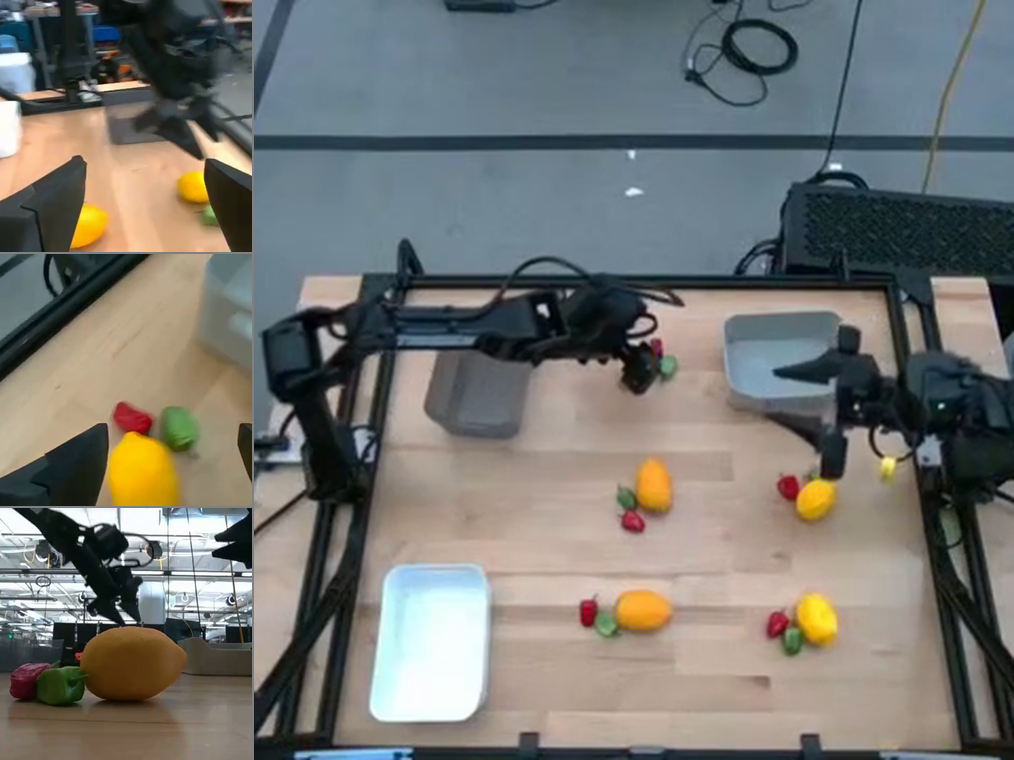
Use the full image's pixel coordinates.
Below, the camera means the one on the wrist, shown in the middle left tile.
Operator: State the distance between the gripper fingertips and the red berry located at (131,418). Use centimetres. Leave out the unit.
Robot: 9.8
